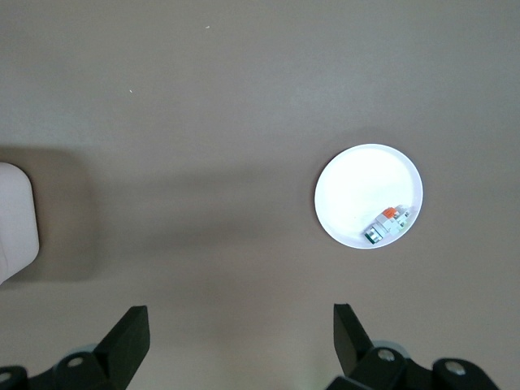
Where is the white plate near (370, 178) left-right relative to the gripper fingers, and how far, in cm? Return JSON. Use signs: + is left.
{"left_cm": -20.4}
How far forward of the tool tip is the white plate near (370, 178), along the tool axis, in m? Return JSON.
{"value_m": 0.387}
